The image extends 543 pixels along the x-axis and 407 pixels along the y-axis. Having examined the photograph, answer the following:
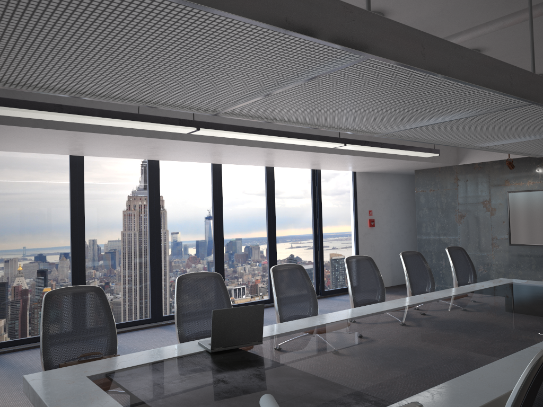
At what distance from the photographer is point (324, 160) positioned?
777cm

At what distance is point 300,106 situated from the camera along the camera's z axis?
3039mm

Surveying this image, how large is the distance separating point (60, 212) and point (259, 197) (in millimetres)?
3416

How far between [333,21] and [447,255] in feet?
15.6

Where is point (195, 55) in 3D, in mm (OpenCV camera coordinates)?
(-331, -647, 2060)

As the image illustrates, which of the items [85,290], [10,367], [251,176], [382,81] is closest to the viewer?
[382,81]

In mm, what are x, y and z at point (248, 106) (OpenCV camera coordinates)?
(-148, -620, 3011)

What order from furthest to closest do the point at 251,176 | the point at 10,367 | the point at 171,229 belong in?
the point at 251,176 > the point at 171,229 > the point at 10,367

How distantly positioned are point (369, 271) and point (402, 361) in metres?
2.41

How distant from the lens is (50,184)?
6427mm

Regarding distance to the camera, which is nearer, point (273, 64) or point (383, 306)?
point (273, 64)

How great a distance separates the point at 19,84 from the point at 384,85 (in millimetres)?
1923

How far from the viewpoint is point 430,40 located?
2.34 metres

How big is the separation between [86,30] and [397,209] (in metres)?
9.88

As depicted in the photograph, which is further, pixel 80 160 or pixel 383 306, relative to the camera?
pixel 80 160

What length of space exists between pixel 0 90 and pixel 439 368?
4.35m

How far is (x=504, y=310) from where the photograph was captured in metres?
4.05

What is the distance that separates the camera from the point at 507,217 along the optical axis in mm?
8399

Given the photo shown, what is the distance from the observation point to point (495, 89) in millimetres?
2719

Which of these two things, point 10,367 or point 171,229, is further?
point 171,229

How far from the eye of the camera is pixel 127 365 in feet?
9.12

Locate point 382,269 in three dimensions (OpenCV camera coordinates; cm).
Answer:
(246, 147, 1047)

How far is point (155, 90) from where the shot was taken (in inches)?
102
